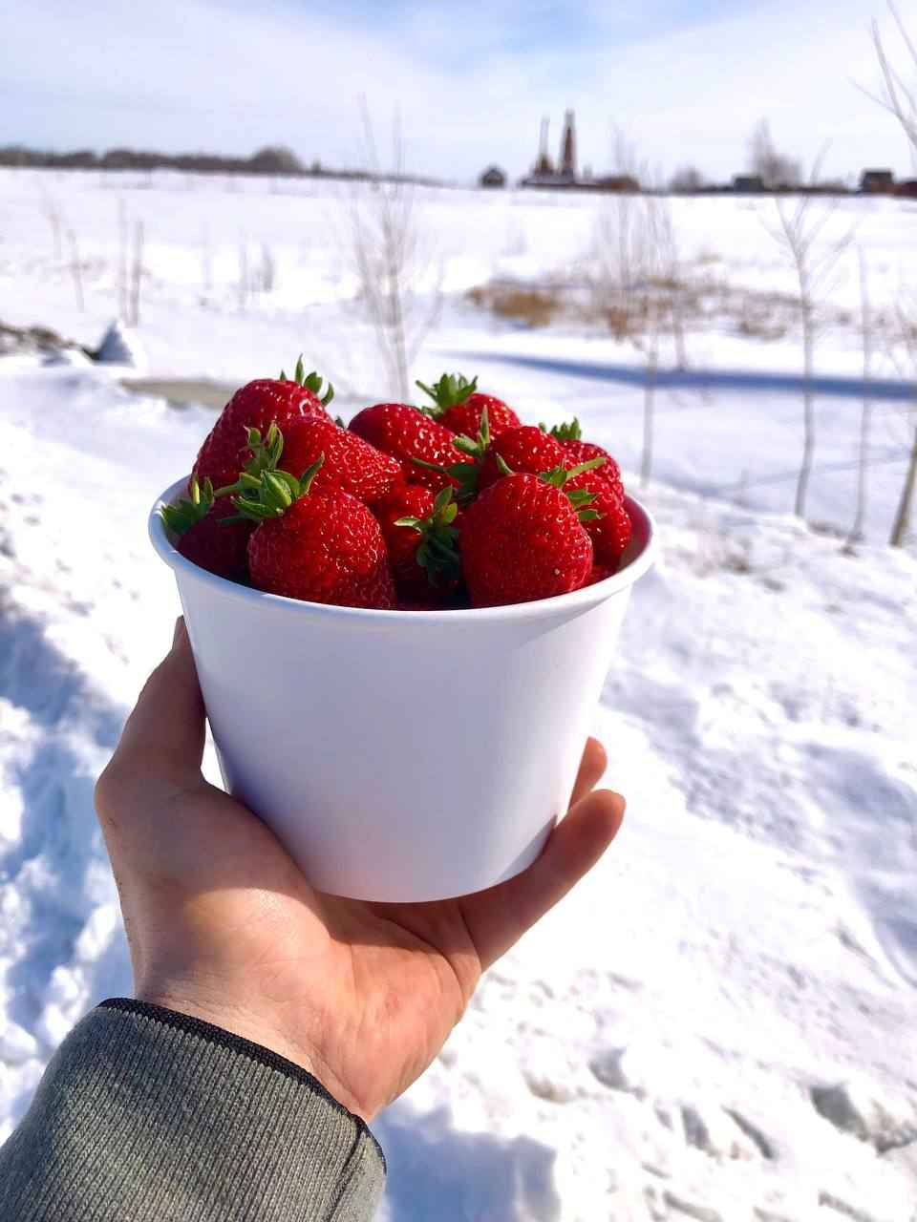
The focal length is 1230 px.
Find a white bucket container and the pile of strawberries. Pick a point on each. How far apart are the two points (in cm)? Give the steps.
White bucket container: at (402, 723), depth ≈ 31.8 cm
Pile of strawberries: at (400, 498), depth ≈ 33.2 cm
Difference in the image plane ≈ 5.9 cm
Depth difference = 33.2 - 31.8 = 1.4 cm
Distance = √(difference in the image plane² + depth difference²) = √(5.9² + 1.4²) = 6.1 cm
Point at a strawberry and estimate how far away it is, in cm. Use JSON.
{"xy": [315, 542], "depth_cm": 30.0}
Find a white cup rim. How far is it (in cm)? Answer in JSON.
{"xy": [414, 619], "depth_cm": 29.3}
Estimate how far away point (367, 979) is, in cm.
37.7
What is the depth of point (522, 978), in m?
0.478
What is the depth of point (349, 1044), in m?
0.356
